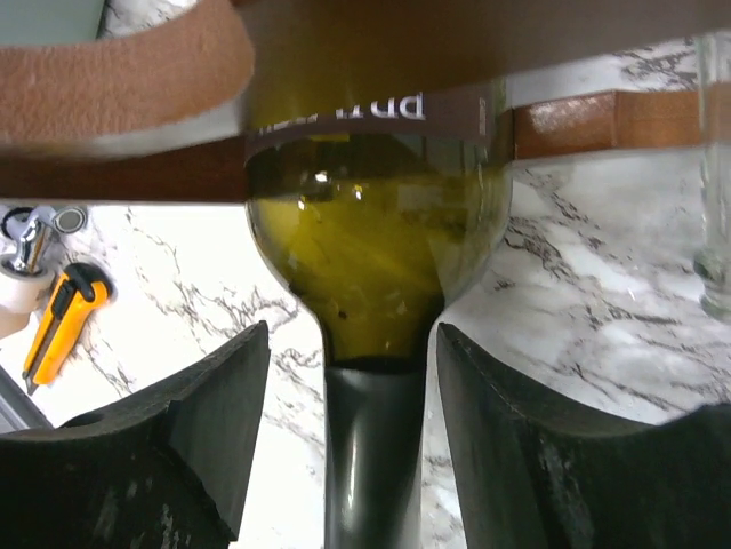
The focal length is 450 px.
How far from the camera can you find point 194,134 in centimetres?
7.7

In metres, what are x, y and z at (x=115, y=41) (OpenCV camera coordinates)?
(-0.041, -0.038, 0.071)

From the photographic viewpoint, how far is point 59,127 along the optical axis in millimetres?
74

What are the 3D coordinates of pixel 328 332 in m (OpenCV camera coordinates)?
(-0.011, 0.015, 0.122)

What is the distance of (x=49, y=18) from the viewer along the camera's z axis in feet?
0.796

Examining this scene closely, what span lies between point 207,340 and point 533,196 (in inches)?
7.75

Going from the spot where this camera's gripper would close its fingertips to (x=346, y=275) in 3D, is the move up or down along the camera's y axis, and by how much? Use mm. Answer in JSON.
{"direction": "up", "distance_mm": 20}

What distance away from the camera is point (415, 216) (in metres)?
0.107

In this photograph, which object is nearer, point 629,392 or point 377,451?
point 377,451

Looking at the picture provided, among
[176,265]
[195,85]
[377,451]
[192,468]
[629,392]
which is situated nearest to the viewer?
[195,85]

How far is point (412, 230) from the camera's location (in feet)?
0.355

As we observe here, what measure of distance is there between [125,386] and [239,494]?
0.791 feet

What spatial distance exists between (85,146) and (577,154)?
117 mm

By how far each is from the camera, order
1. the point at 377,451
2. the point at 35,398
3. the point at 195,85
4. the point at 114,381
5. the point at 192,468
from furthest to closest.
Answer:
the point at 35,398 → the point at 114,381 → the point at 377,451 → the point at 192,468 → the point at 195,85

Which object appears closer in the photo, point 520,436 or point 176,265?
point 520,436

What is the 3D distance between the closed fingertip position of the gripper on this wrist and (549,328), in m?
0.078

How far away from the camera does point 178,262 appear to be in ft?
0.880

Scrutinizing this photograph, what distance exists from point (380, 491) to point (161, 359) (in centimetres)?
22.1

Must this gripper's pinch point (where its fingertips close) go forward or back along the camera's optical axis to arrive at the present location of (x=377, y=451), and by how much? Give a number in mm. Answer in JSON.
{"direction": "back", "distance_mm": 34}

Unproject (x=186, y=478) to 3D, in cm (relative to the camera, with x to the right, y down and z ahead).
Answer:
(-3.4, 3.8, 8.3)

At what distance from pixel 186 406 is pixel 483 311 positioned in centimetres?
12.7

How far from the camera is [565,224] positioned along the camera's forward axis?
163 millimetres

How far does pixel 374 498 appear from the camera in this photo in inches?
4.54

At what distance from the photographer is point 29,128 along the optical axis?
0.242 feet

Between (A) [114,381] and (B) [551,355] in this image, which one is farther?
(A) [114,381]

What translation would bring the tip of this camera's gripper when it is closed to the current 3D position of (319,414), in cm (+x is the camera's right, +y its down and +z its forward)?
(-2.0, 5.1, 8.1)

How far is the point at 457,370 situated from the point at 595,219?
3.35 inches
